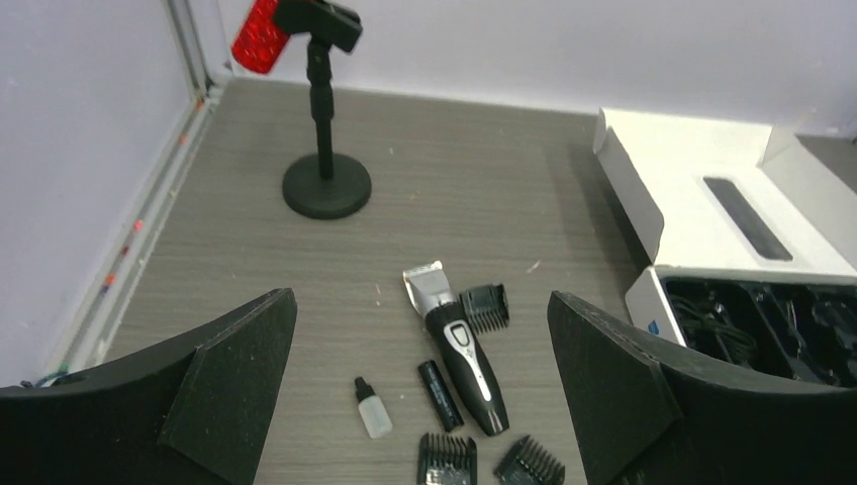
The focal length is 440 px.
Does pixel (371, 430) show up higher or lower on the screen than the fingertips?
lower

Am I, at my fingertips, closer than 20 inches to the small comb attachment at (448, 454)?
yes

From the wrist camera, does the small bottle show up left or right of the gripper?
left

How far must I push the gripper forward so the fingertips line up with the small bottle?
roughly 1.8 inches

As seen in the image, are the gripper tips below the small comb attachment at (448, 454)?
no

